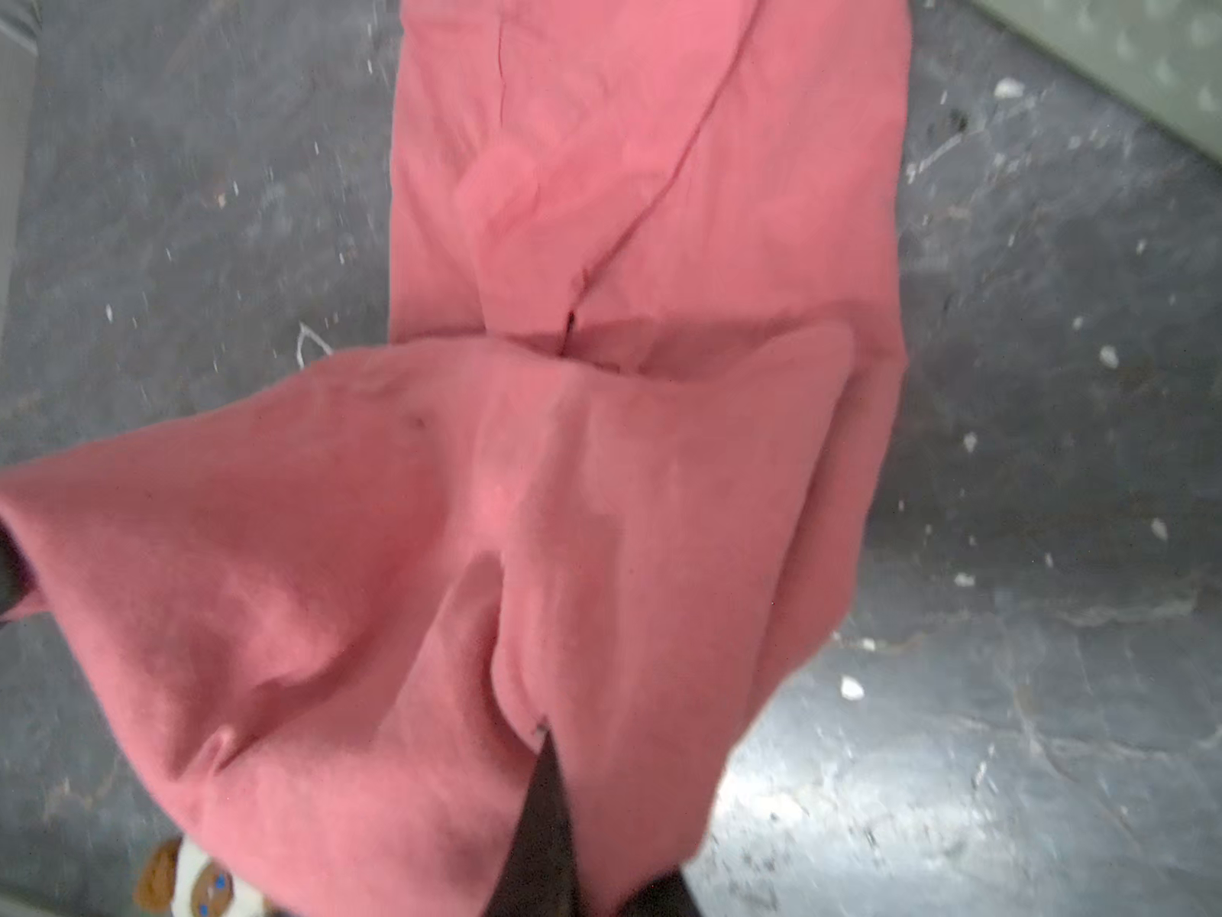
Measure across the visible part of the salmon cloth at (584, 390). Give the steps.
Physical size ≈ 33.6 cm
Edge pixels: (168, 812), (907, 64)
Apparent size = √((907 − 168)² + (812 − 64)²) = 1051 px
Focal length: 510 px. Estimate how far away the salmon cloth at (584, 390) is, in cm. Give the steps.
Depth = focal length × physical size / apparent size = 510 × 33.6 / 1051 = 16.3 cm
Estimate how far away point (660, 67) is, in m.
0.23
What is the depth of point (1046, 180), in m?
0.19
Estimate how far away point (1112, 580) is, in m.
0.17
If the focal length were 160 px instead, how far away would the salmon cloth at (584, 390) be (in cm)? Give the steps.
Depth = focal length × physical size / apparent size = 160 × 33.6 / 1051 = 5.1 cm
